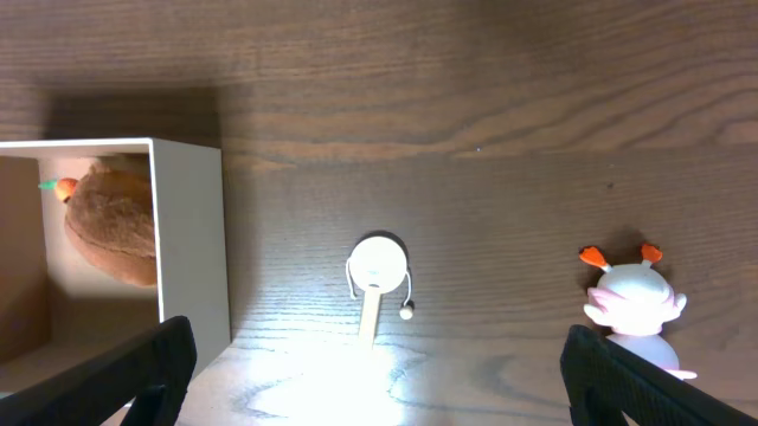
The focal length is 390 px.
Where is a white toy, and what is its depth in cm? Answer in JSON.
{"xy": [635, 302], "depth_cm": 29.4}
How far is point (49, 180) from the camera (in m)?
0.365
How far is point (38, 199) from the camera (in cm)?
36.4
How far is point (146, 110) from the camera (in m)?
0.357
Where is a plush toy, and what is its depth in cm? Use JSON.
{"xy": [109, 225], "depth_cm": 27.5}
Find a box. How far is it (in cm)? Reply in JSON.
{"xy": [72, 311], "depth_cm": 37.1}
